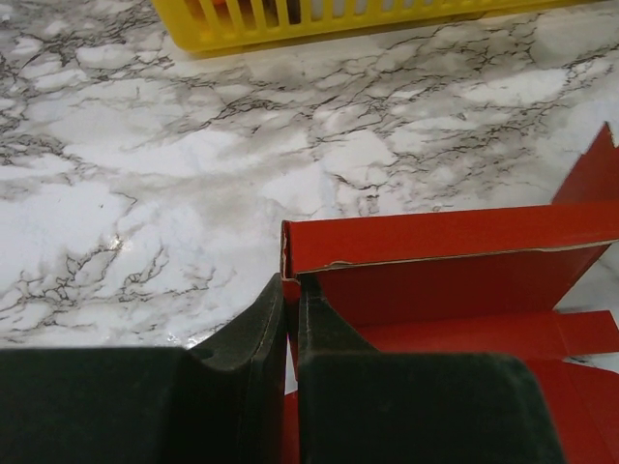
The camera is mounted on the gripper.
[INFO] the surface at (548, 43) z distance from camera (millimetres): 266
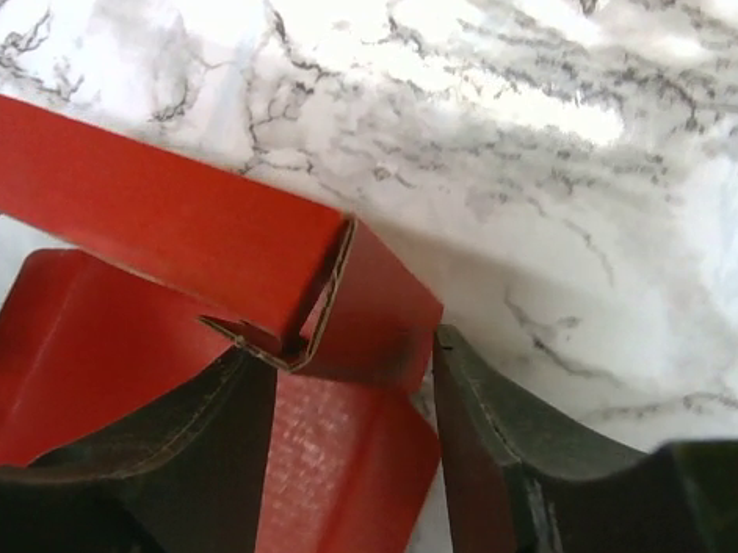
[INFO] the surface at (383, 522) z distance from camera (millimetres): 168
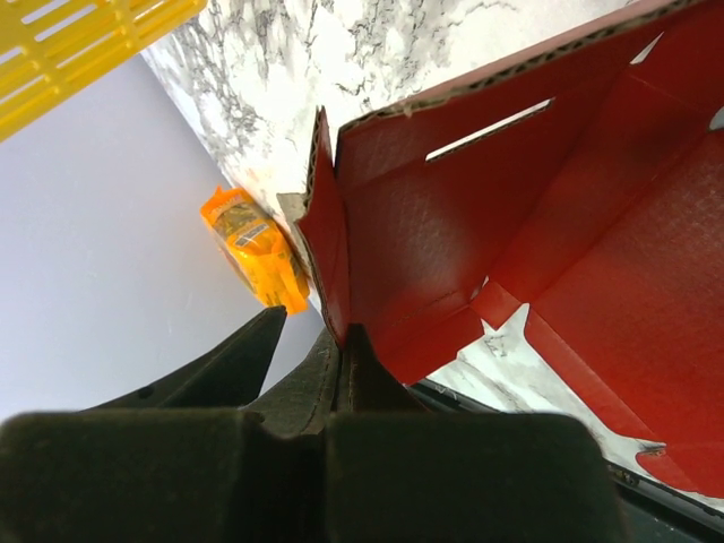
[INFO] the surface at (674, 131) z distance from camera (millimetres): 107
